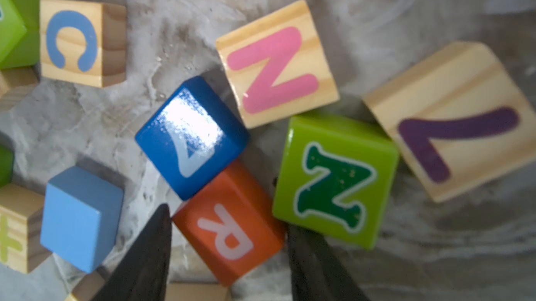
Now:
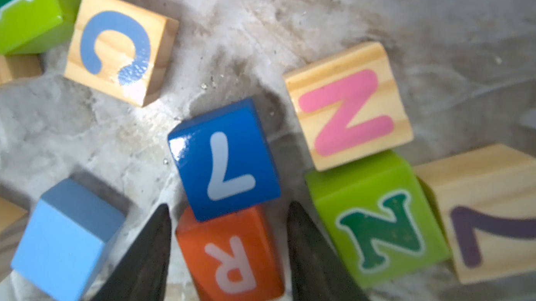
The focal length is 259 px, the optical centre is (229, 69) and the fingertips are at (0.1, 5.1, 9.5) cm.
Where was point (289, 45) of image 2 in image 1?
out of view
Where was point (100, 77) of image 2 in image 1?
[67, 70]
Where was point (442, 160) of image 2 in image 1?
[399, 75]
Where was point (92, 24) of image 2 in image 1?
[51, 26]
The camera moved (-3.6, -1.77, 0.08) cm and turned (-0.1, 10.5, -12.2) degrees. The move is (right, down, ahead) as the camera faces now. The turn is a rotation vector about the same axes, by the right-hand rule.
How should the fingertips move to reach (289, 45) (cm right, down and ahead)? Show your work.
Match in image 1: out of view, so can't triangulate
Depth by eye ~ 9.2 cm
Right of the camera = (x - centre x) * depth / focal length = (289 - 229) * 9.2 / 259 = 2.1 cm
Down from the camera = (y - centre y) * depth / focal length = (45 - 69) * 9.2 / 259 = -0.9 cm
From the fingertips = (right, down, depth) - fingertips = (2.1, -0.9, 9.2) - (0.1, 5.1, 9.5) = (2.0, -6.0, -0.3) cm
If I closed now, would that point be between the fingertips? no
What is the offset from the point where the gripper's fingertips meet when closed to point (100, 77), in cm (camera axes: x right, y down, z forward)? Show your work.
Match in image 1: (67, 70)
Lens distortion: small
Without the rotation = (67, 70) rotated by (0.1, -10.5, 12.2) degrees = (-4, 25)
Disparity in x = -4 - 100 = -104 px
Pixels from centre = -4 - 229 = -233 px
Depth = (focal length * move right - pixels from centre * move ahead) / disparity = (259 * (-3.6) - (-233) * 0.08) / (-104) = (-932.4 - (-18.64)) / (-104) = -913.76 / (-104) = 8.8 cm
Right of the camera = (x - centre x) * depth / focal length = (100 - 229) * 8.8 / 259 = -4.4 cm
Down from the camera = (y - centre y) * depth / focal length = (77 - 69) * 8.8 / 259 = 0.3 cm
From the fingertips = (right, down, depth) - fingertips = (-4.4, 0.3, 8.8) - (0.1, 5.1, 9.5) = (-4.5, -4.8, -0.7) cm
If I closed now, would that point be between the fingertips? no
